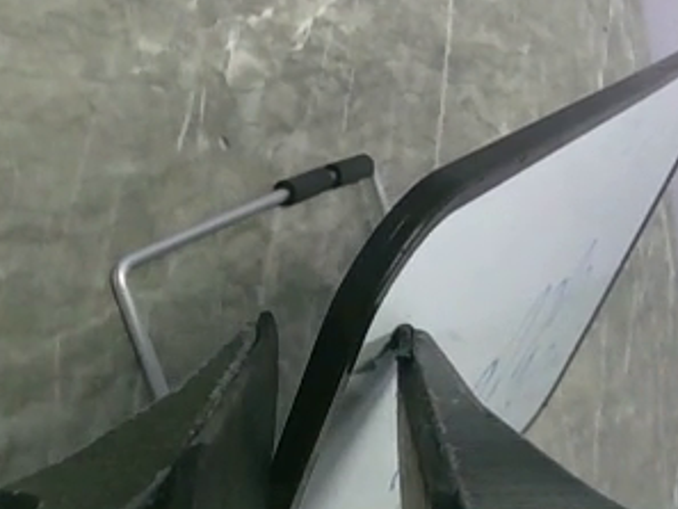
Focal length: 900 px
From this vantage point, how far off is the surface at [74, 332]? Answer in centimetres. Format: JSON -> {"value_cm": 26.0}
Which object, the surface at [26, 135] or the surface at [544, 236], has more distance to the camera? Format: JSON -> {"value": "surface at [26, 135]"}
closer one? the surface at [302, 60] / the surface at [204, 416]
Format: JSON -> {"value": "surface at [204, 416]"}
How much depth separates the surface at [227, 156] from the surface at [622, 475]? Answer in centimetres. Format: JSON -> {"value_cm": 27.7}
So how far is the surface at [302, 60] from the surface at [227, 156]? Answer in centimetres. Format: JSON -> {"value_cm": 6.9}
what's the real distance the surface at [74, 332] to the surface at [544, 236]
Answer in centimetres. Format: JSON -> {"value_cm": 13.8}
